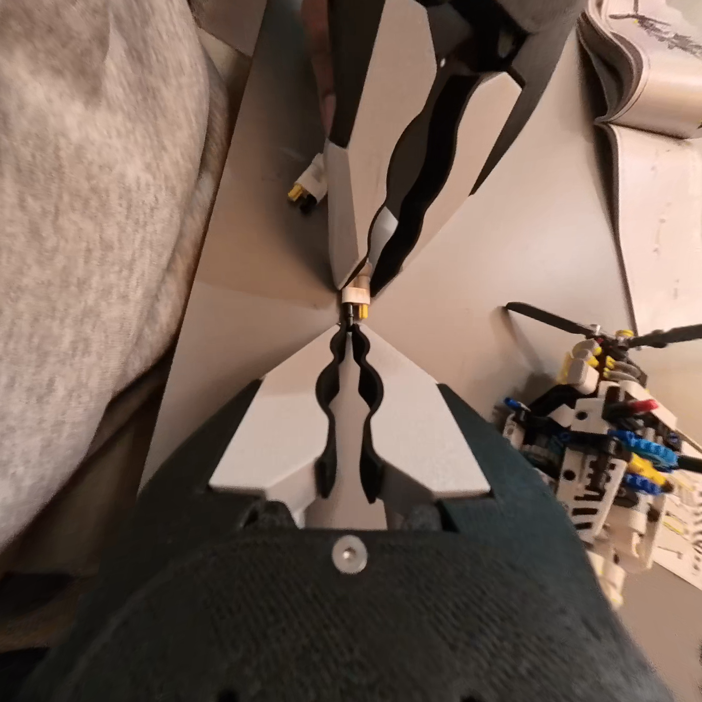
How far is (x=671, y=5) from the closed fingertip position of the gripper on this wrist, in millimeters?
514

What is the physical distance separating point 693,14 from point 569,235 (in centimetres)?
37.0

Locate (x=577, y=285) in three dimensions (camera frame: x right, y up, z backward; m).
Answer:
(0.171, 0.049, -0.222)

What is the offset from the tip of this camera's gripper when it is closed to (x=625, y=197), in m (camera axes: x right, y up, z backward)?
(0.226, 0.112, -0.090)

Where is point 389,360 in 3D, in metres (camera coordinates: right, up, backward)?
(0.014, -0.003, -0.105)

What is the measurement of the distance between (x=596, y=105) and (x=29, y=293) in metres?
0.40

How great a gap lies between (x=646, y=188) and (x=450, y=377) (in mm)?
256

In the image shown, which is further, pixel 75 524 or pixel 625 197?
pixel 625 197

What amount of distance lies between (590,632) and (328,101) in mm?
176

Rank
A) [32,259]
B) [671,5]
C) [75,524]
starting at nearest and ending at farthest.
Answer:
[32,259]
[75,524]
[671,5]

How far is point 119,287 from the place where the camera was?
10.2 centimetres

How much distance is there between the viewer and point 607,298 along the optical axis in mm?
232

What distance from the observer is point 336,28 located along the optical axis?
0.09 metres

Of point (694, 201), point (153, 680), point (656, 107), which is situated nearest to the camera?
point (153, 680)

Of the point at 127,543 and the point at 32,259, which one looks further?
the point at 32,259

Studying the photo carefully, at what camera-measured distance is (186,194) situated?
122 mm

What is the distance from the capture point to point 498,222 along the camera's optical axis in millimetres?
202

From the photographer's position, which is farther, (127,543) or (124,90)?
(124,90)

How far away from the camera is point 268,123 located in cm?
15.4

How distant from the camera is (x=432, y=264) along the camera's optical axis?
0.593ft

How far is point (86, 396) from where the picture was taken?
0.10 meters

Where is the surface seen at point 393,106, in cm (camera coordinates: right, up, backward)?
(1.5, 8.4, -10.1)

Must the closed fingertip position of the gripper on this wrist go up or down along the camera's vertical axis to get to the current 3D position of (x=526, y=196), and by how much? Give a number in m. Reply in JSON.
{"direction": "up", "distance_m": 0.097}

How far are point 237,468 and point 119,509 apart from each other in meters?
0.11

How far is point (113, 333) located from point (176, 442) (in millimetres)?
52

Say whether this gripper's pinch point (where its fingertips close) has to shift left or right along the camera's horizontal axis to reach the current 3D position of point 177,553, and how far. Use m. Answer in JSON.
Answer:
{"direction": "left", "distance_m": 0.031}

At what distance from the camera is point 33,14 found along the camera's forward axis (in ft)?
0.27
